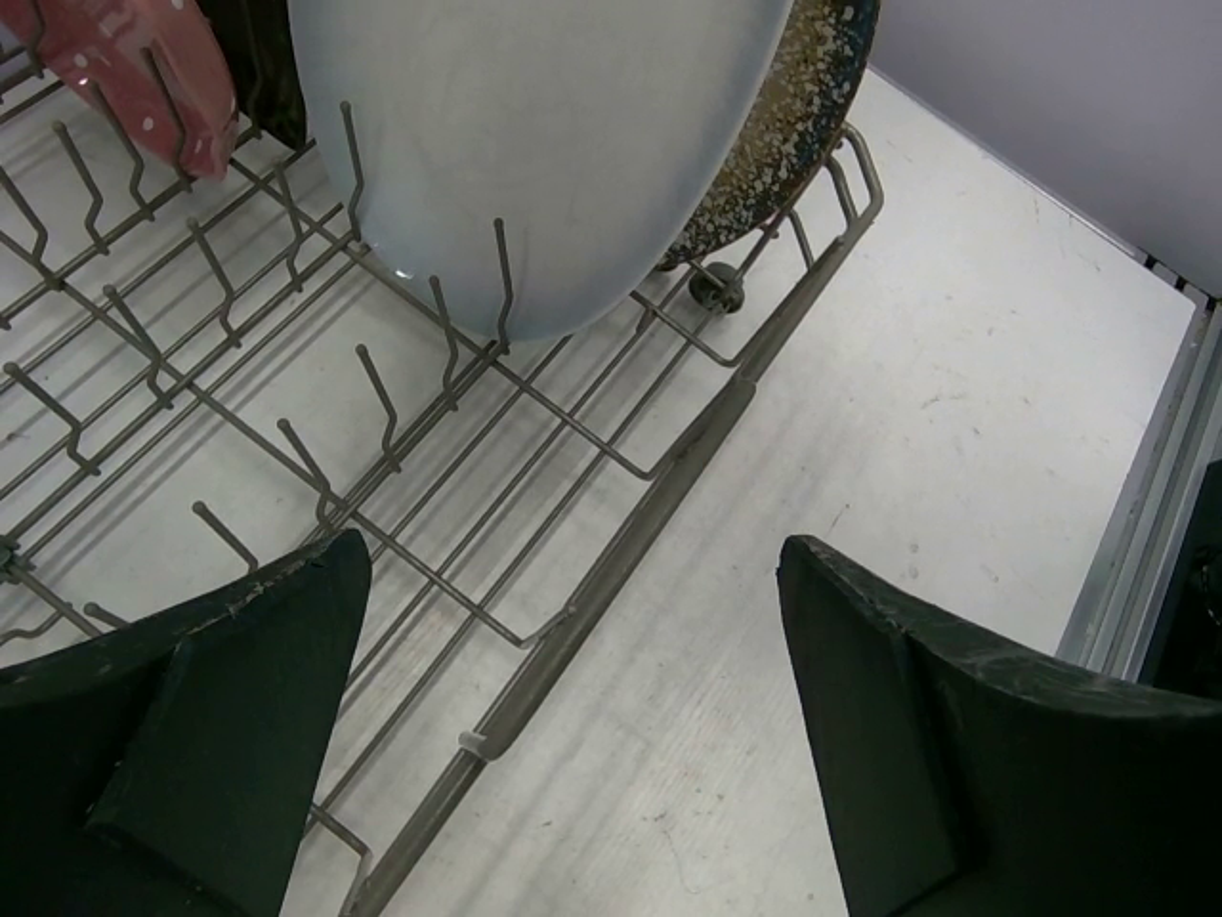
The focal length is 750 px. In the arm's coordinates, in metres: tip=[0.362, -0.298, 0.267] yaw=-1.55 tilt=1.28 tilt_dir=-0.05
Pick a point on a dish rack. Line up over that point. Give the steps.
Dish rack: at (231, 390)
Where the gripper would land: (480, 683)
Offset right in the image ≈ -0.141 m
Offset up in the image ≈ 0.146 m
Image right, in the arm's axes = (cos(yaw), sin(yaw)) = (cos(-1.55), sin(-1.55)) = (0.021, -1.000)
Image up, in the arm's axes = (-sin(yaw), cos(yaw)) = (1.000, 0.021)
Move = offset right × image right + offset up × image up = -0.141 × (0.021, -1.000) + 0.146 × (1.000, 0.021) = (0.143, 0.144) m
Goal = tip + move = (0.362, -0.298) + (0.143, 0.144) = (0.505, -0.154) m
Length of the move = √(0.143² + 0.144²) = 0.203 m
Already lined up (within 0.02 m)? 0.203 ≥ 0.02, so no
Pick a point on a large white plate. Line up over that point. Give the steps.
Large white plate: at (579, 123)
Where the gripper would land: (480, 683)
Offset right in the image ≈ 0.014 m
Offset up in the image ≈ 0.190 m
Image right, in the arm's axes = (cos(yaw), sin(yaw)) = (cos(-1.55), sin(-1.55)) = (0.021, -1.000)
Image up, in the arm's axes = (-sin(yaw), cos(yaw)) = (1.000, 0.021)
Move = offset right × image right + offset up × image up = 0.014 × (0.021, -1.000) + 0.190 × (1.000, 0.021) = (0.190, -0.010) m
Goal = tip + move = (0.362, -0.298) + (0.190, -0.010) = (0.552, -0.308) m
Length of the move = √(0.190² + (-0.010)²) = 0.190 m
Already lined up (within 0.02 m)? 0.190 ≥ 0.02, so no
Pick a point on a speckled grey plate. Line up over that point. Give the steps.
Speckled grey plate: at (787, 138)
Where the gripper would land: (480, 683)
Offset right in the image ≈ 0.110 m
Offset up in the image ≈ 0.217 m
Image right, in the arm's axes = (cos(yaw), sin(yaw)) = (cos(-1.55), sin(-1.55)) = (0.021, -1.000)
Image up, in the arm's axes = (-sin(yaw), cos(yaw)) = (1.000, 0.021)
Move = offset right × image right + offset up × image up = 0.110 × (0.021, -1.000) + 0.217 × (1.000, 0.021) = (0.219, -0.105) m
Goal = tip + move = (0.362, -0.298) + (0.219, -0.105) = (0.581, -0.403) m
Length of the move = √(0.219² + (-0.105)²) = 0.243 m
Already lined up (within 0.02 m)? 0.243 ≥ 0.02, so no
